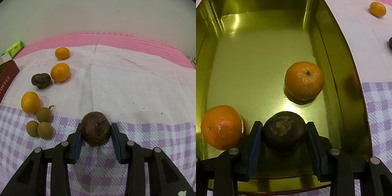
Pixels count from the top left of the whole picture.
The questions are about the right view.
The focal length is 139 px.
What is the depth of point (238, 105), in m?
0.141
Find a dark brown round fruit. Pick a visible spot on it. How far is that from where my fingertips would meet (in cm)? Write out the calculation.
Where the fingertips would meet: at (282, 125), depth ≈ 13.1 cm
Dark brown round fruit: at (284, 132), depth ≈ 10.1 cm
Ahead = object depth - fingertip depth = 10.1 - 13.1 = -3.0 cm
Right of the fingertips ≈ 0.1 cm
Down from the fingertips ≈ -0.2 cm
Distance = sqrt(ahead^2 + right^2 + down^2) = sqrt((-3.0)^2 + 0.1^2 + (-0.2)^2) = 3.0 cm
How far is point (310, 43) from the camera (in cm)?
17.5
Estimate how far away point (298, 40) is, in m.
0.177
